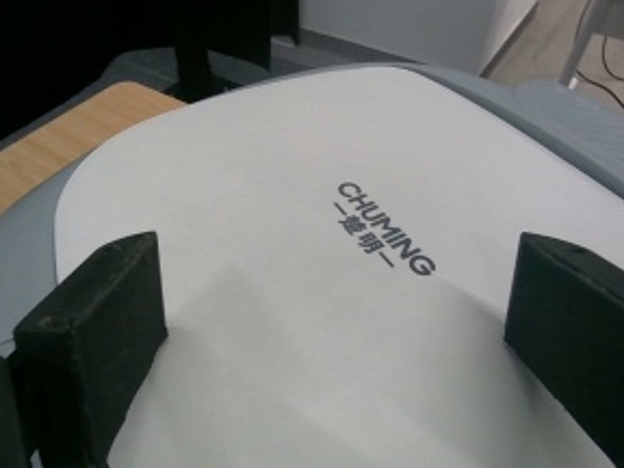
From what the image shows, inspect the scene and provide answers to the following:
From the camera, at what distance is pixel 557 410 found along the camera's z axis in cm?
8.3

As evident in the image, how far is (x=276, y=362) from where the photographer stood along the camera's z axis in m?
0.099

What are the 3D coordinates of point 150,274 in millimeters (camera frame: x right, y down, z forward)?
(-29, 7, 84)

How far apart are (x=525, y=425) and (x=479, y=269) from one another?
0.042 meters

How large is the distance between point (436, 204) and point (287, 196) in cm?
4.1

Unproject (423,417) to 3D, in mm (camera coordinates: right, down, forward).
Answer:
(22, 36, 92)

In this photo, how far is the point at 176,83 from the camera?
1.599m

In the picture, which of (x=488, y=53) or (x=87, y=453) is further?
(x=488, y=53)

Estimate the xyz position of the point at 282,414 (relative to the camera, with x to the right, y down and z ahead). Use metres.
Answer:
(-0.006, 0.036, 0.092)

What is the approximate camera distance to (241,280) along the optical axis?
0.113 meters

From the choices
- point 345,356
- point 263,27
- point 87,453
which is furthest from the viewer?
point 263,27

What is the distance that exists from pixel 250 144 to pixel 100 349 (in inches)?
3.71

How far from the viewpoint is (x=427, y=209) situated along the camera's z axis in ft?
0.421

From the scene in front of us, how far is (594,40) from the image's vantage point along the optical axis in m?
1.989

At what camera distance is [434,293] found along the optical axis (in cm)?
11.0

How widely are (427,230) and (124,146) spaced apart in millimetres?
98

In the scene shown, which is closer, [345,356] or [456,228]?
[345,356]

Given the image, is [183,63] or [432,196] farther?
[183,63]

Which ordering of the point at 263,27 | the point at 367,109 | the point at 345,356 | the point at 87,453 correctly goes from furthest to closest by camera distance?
the point at 263,27 > the point at 367,109 > the point at 345,356 > the point at 87,453

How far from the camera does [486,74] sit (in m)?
1.769

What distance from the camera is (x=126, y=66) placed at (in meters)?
1.649

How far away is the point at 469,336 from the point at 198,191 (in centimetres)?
8.1

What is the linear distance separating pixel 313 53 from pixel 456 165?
6.666ft
